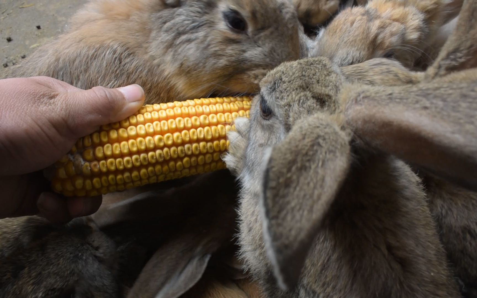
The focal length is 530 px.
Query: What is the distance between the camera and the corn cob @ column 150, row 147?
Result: ~37.0 cm.
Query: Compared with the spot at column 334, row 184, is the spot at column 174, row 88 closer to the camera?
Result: Nope.
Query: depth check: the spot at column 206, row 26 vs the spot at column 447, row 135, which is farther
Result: The spot at column 206, row 26.
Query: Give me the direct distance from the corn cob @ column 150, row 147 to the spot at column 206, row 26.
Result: ~11.4 cm.
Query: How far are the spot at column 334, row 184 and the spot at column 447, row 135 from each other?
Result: ~5.6 cm.
